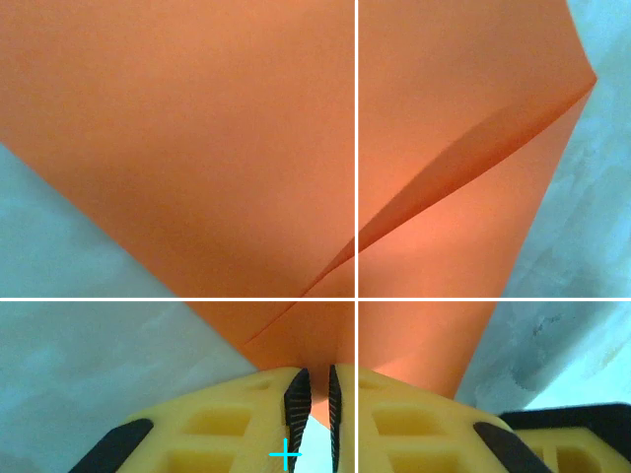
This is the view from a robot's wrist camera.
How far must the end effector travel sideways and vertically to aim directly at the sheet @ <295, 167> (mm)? left 3 millimeters / up 52 millimeters
